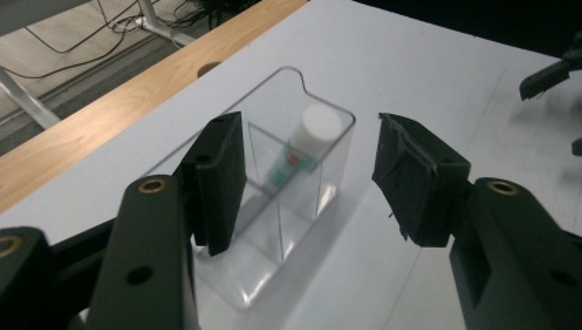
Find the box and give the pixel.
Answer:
(275, 213)

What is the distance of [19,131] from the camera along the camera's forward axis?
1.205 m

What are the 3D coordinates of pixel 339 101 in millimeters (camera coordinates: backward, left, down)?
(-335, -55, -72)

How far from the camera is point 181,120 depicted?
32.1 centimetres

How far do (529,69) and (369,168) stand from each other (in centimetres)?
27.1

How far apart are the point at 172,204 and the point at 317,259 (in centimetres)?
17.4

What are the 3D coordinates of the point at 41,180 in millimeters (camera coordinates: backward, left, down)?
(-296, 250, 16)

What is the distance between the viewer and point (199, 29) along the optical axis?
5.557 ft

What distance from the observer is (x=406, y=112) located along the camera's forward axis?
323 mm

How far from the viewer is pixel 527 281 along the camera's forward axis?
5.2 cm

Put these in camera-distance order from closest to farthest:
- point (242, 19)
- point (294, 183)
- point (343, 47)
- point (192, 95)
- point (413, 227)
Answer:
point (413, 227) < point (294, 183) < point (192, 95) < point (343, 47) < point (242, 19)

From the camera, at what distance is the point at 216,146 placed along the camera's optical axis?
0.299 ft

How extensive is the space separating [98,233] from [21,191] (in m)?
0.303

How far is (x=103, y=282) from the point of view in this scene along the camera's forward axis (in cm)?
5.1

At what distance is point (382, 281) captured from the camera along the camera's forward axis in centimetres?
21.3

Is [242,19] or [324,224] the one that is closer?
[324,224]

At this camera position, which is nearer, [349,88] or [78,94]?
[349,88]
